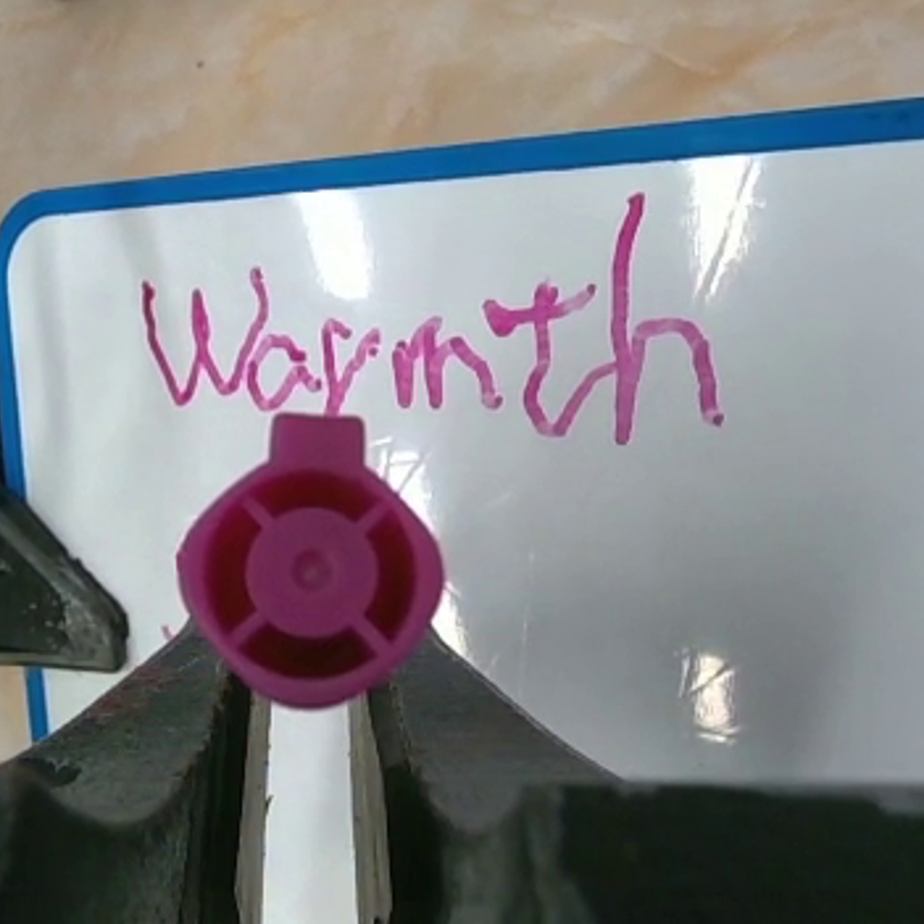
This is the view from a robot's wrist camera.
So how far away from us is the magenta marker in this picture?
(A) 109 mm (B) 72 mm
B

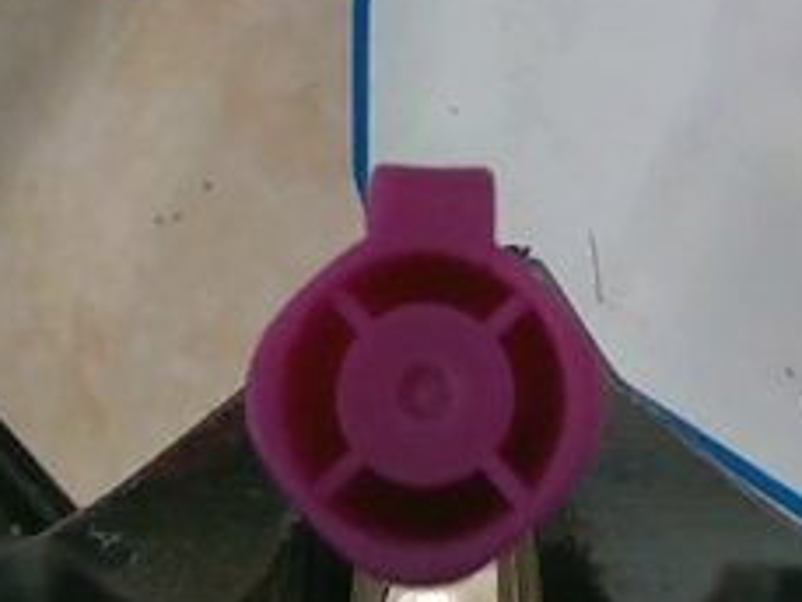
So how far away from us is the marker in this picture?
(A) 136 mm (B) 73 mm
B

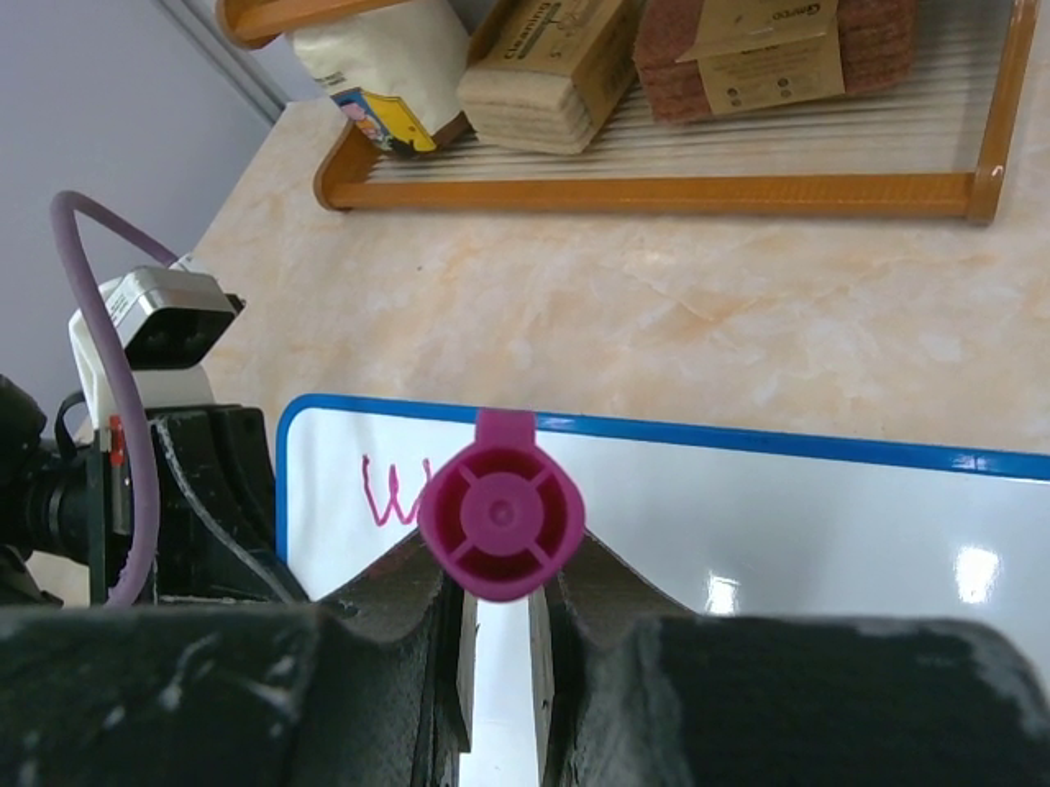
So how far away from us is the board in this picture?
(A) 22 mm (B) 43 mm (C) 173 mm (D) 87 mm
C

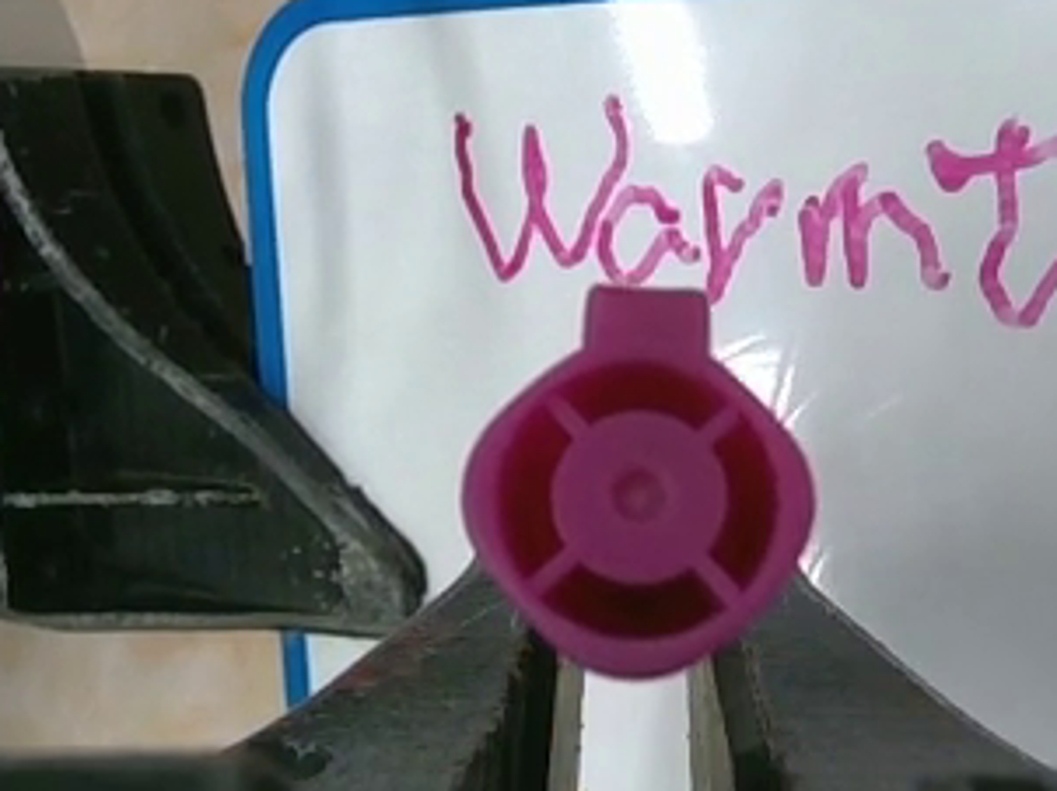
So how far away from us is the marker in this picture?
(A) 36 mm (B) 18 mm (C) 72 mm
C

